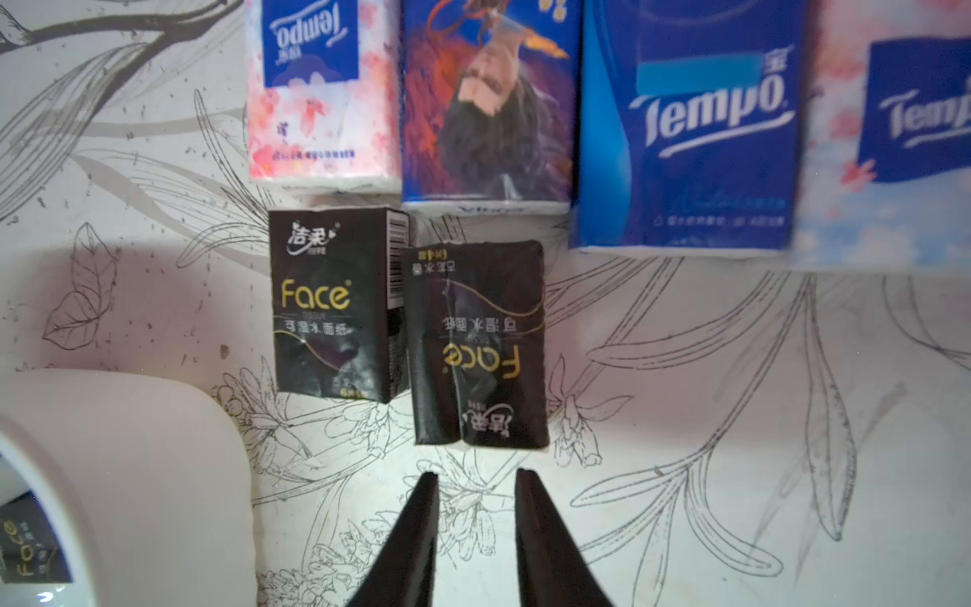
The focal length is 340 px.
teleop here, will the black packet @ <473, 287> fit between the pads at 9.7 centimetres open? Yes
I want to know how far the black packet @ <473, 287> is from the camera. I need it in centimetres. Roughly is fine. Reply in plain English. Looks like 10 centimetres.
